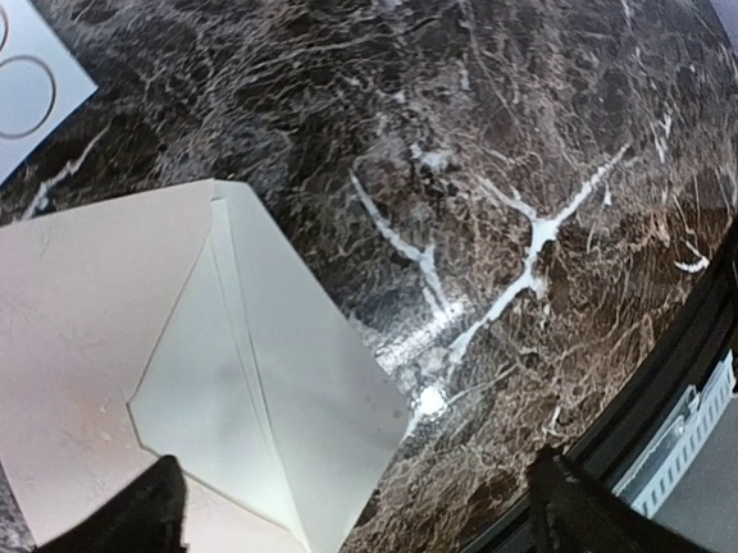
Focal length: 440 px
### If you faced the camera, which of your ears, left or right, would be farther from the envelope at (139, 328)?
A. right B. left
B

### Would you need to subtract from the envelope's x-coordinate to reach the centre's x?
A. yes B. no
B

